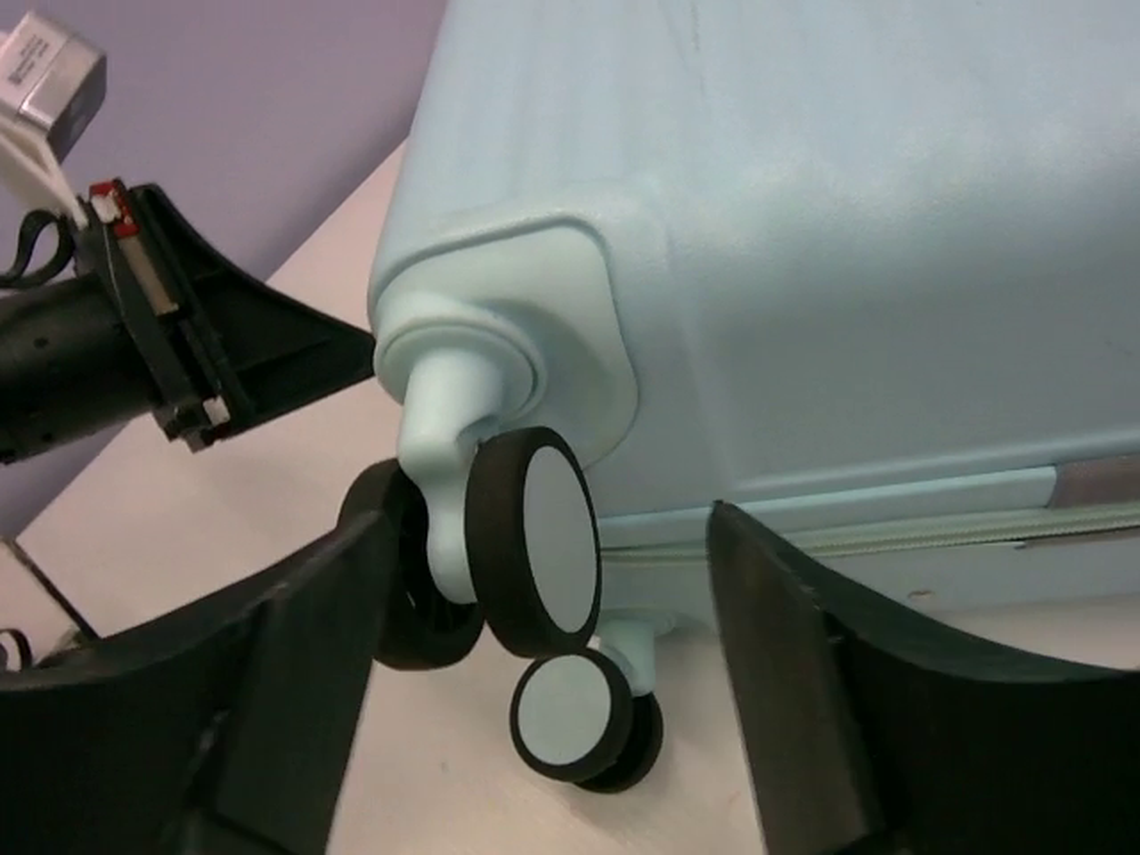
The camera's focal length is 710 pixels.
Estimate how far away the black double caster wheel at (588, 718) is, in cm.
25.9
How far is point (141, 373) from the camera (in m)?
0.248
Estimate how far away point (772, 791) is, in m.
0.108
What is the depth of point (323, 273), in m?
0.659
